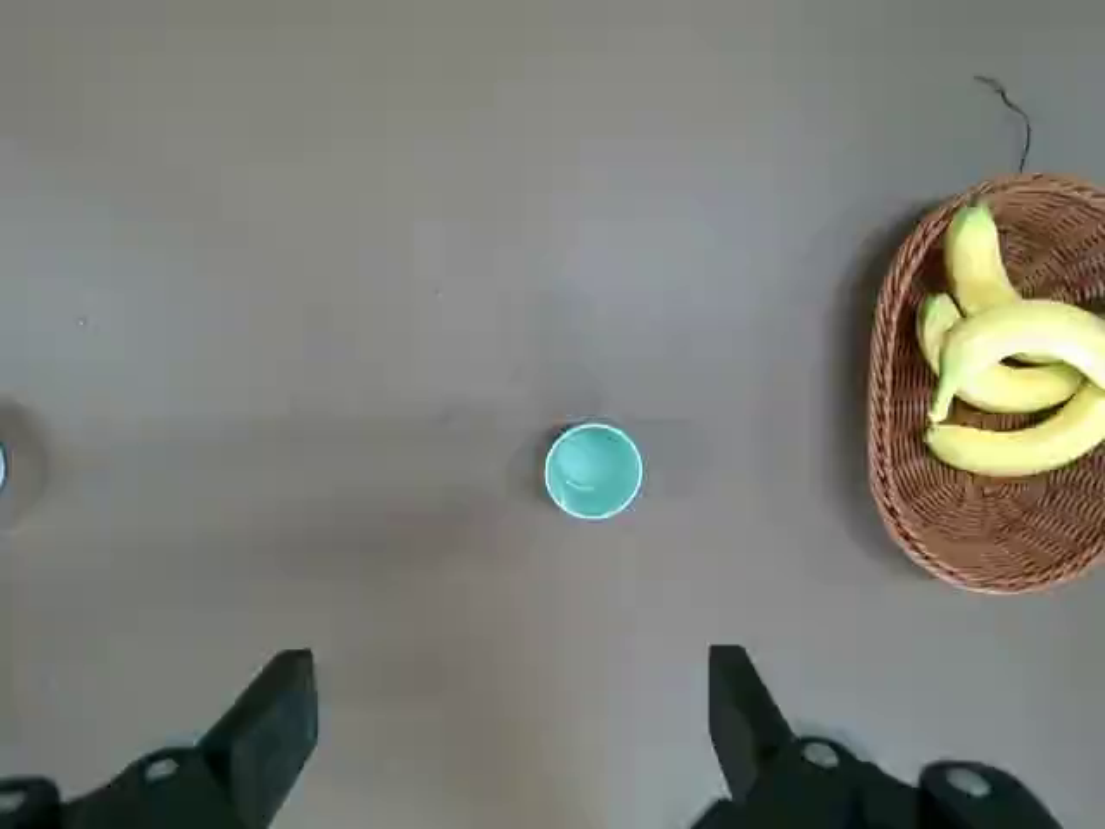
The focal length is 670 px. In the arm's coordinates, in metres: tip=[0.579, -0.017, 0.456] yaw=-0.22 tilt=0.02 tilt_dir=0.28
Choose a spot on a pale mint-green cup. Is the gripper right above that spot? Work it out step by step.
Pale mint-green cup: pixel (593, 465)
Spot straight below the gripper: (537, 424)
Offset right in the image ≈ 0.047 m
Offset up in the image ≈ -0.033 m
Image right, in the arm's axes = (cos(yaw), sin(yaw)) = (cos(-0.22), sin(-0.22)) = (0.976, -0.218)
Image up, in the arm's axes = (-sin(yaw), cos(yaw)) = (0.218, 0.976)
Move = offset right · image right + offset up · image up = 0.047 · (0.976, -0.218) + (-0.033) · (0.218, 0.976) = (0.039, -0.042) m
Goal = tip + move = (0.579, -0.017) + (0.039, -0.042) = (0.618, -0.059) m
Length of the move = √(0.039² + (-0.042)²) = 0.057 m
Lined up (within 0.02 m)? 0.057 ≥ 0.02, so no
